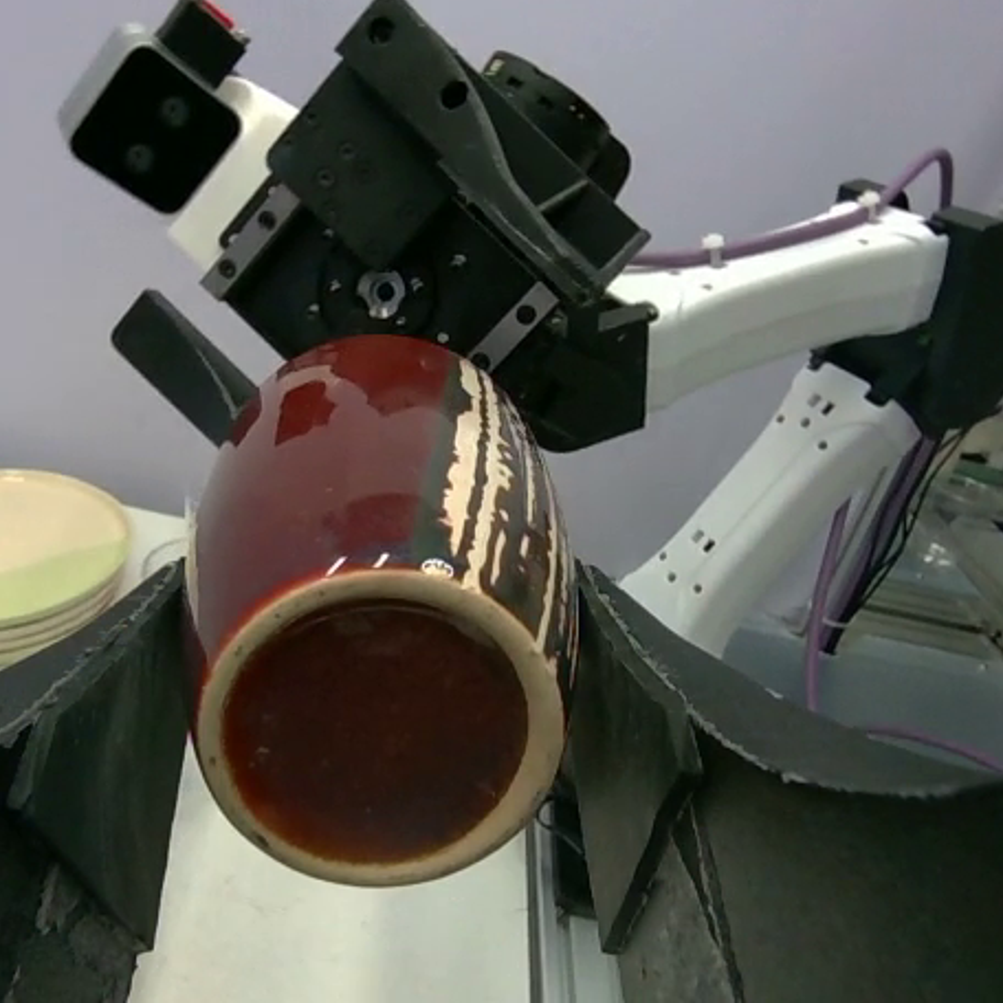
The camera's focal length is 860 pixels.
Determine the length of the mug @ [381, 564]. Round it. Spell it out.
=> eight centimetres
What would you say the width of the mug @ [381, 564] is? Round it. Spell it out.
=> five centimetres
